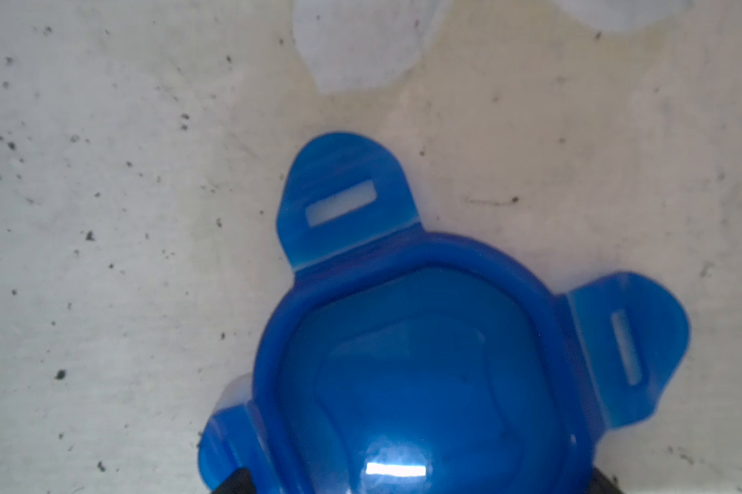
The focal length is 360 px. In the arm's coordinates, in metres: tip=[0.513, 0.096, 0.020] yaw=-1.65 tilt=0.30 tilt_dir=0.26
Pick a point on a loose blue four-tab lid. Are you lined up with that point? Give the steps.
Loose blue four-tab lid: at (419, 402)
Going straight down, the gripper lands at: (414, 481)
Gap right in the image ≈ 0.002 m
Gap up in the image ≈ 0.024 m
Image right, in the arm's axes = (cos(yaw), sin(yaw)) = (cos(-1.65), sin(-1.65)) = (-0.079, -0.997)
Image up, in the arm's axes = (-sin(yaw), cos(yaw)) = (0.997, -0.079)
Move = gap right * image right + gap up * image up = 0.002 * (-0.079, -0.997) + 0.024 * (0.997, -0.079) = (0.024, -0.004) m
Target = tip + move = (0.513, 0.096) + (0.024, -0.004) = (0.537, 0.092) m
Distance to move = sqrt(0.024^2 + (-0.004)^2) = 0.024 m
Lined up (within 0.02 m)? 0.024 >= 0.02, so no
